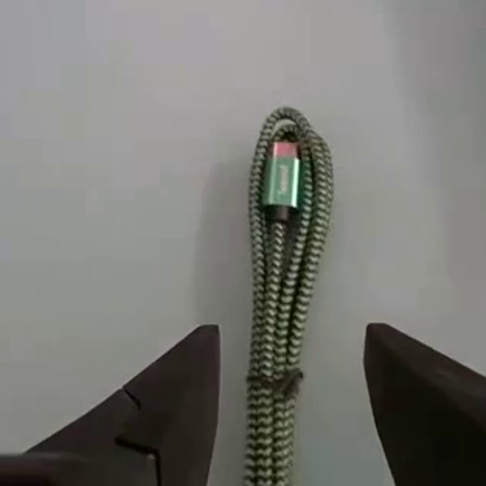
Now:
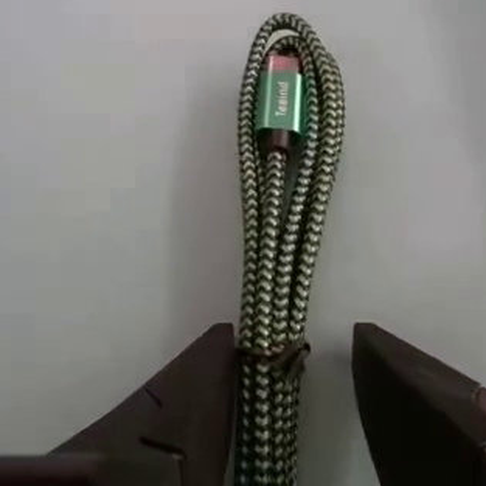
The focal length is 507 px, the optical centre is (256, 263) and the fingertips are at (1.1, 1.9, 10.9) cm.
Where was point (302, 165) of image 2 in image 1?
[298, 231]
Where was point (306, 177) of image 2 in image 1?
[301, 243]
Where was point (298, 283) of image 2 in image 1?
[294, 326]
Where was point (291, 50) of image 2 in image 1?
[291, 135]
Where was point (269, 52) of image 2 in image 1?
[274, 138]
